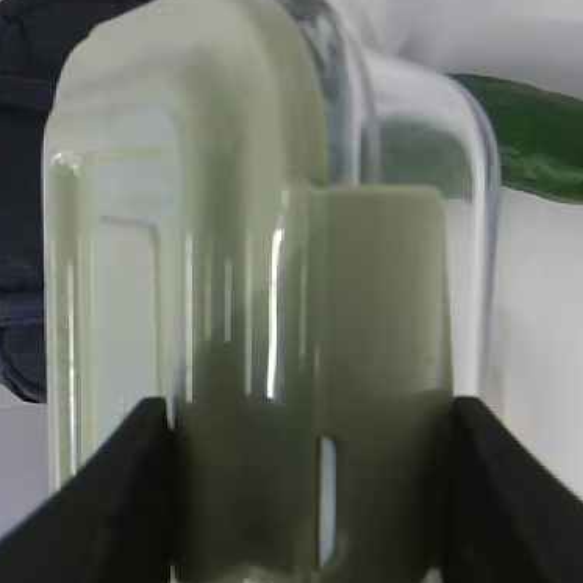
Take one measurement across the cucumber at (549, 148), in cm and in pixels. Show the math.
Physical size ≈ 3.6 cm
Endpoints: (537, 193), (564, 96)
Apparent size = √((564 − 537)² + (193 − 96)²) = 101 px
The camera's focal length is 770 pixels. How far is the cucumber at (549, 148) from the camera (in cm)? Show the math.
Distance from the camera = focal length × physical size / apparent size = 770 × 3.6 / 101 = 27.4 cm
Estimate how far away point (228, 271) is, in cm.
10.2
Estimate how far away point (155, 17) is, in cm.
12.7
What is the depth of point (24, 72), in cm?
40.6
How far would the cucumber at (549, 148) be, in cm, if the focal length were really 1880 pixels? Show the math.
Distance from the camera = focal length × physical size / apparent size = 1880 × 3.6 / 101 = 67.0 cm
